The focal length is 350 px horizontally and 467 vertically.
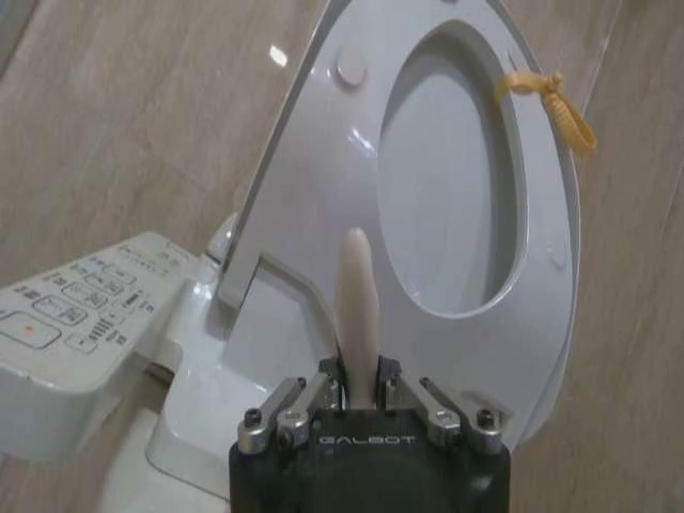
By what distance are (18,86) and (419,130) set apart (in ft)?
1.869

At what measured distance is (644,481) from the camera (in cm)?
53.0

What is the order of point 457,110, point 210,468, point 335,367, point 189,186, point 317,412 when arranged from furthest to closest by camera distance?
1. point 189,186
2. point 457,110
3. point 210,468
4. point 335,367
5. point 317,412

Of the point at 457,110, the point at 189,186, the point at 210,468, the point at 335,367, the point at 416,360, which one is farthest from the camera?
the point at 189,186

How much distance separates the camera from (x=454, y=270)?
45.4 cm

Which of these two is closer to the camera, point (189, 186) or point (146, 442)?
point (146, 442)

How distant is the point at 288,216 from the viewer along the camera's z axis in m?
0.319

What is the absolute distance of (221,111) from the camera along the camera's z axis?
59.5cm

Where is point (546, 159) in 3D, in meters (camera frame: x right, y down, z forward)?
(0.274, -0.105, 0.466)

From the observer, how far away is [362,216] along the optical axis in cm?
33.1

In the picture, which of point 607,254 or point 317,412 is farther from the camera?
point 607,254

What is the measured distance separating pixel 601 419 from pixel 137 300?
2.407ft

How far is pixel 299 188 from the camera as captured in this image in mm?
317

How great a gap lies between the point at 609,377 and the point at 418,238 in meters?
0.472

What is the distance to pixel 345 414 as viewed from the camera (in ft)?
0.427

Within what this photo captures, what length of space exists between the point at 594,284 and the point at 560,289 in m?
0.404

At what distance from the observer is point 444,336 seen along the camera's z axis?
35.4cm

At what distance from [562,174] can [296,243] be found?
39.6 centimetres

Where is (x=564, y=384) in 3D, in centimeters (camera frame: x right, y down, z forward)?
(44.2, 18.3, 69.0)

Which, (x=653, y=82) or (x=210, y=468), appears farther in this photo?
(x=653, y=82)

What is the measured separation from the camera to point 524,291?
394 millimetres

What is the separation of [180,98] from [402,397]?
573 millimetres

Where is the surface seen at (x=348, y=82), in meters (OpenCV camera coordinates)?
(0.003, -0.134, 0.342)
